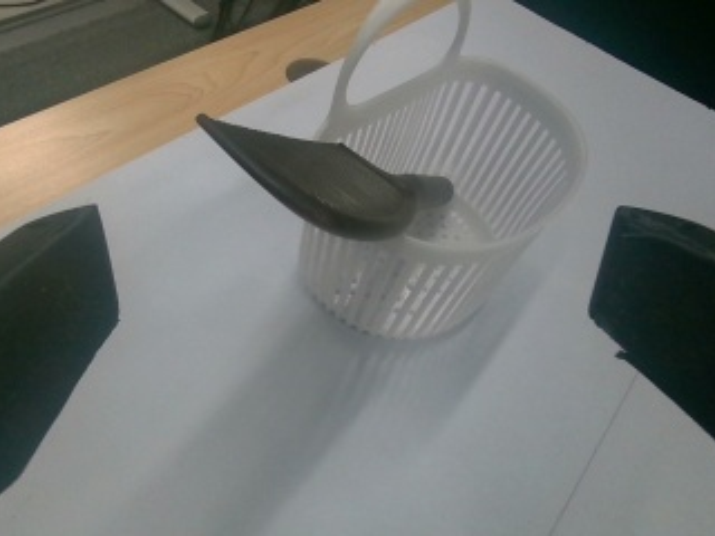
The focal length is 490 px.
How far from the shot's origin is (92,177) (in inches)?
11.91

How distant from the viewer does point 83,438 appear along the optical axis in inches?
7.84

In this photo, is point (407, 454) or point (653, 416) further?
point (653, 416)

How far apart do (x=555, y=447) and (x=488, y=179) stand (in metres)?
0.149

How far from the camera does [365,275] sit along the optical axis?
0.694ft

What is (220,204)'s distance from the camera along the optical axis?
11.30 inches

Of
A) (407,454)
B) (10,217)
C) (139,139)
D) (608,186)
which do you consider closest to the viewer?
(407,454)

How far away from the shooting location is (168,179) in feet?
0.950

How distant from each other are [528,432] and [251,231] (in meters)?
0.182

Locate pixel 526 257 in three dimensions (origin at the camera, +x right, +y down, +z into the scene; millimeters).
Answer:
(105, -6, 313)

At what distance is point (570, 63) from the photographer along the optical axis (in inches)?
18.34

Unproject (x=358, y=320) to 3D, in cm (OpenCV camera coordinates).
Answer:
(0.0, 2.6, 24.5)

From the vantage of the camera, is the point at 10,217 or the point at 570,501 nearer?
the point at 570,501

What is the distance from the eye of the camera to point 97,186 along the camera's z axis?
276 millimetres

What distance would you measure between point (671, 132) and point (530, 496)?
0.351m

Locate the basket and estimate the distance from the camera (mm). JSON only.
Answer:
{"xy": [472, 224], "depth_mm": 309}

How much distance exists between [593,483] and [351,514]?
4.65 inches

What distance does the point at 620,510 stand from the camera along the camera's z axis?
23.3cm
